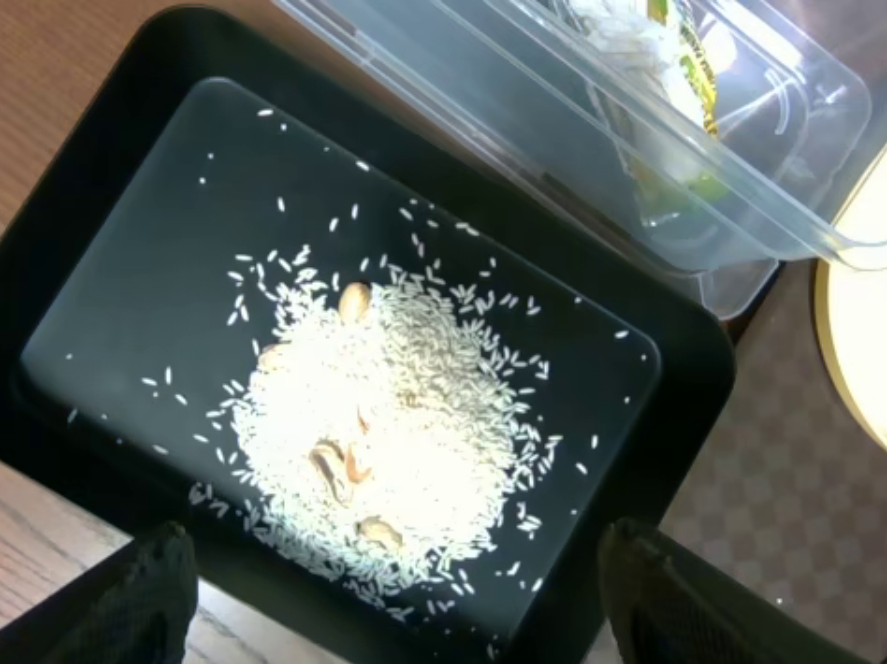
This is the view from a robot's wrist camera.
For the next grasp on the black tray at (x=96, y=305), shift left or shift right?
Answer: Left.
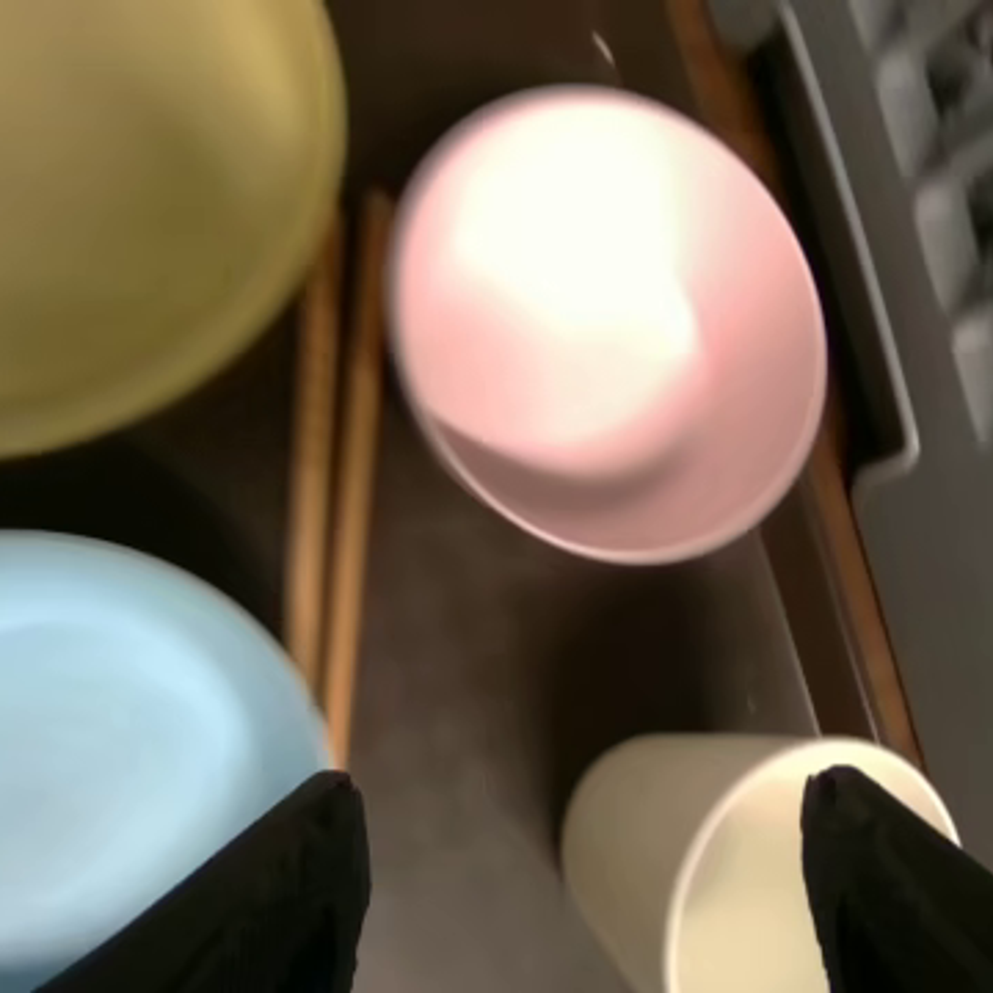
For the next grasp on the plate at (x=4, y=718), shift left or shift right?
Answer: Left.
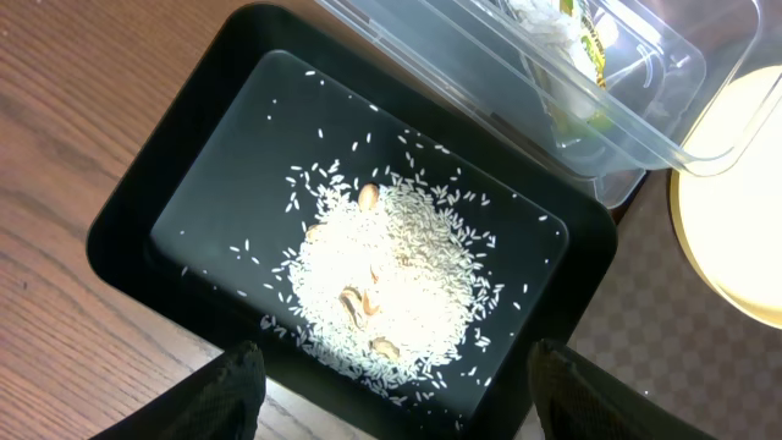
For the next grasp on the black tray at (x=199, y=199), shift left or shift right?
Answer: Left.
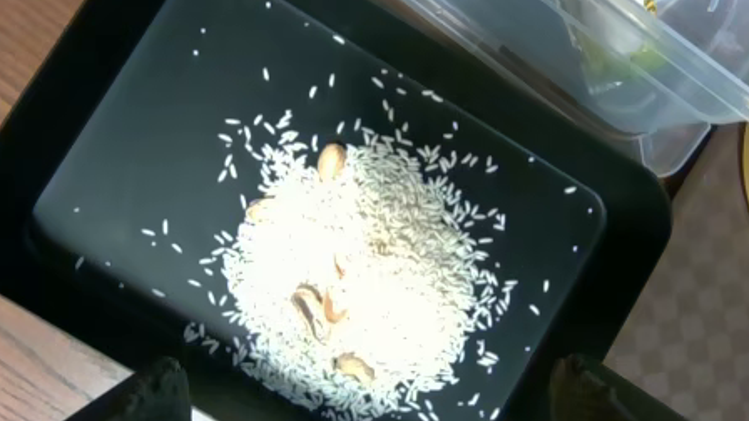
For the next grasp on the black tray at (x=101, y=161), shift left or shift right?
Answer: Left.
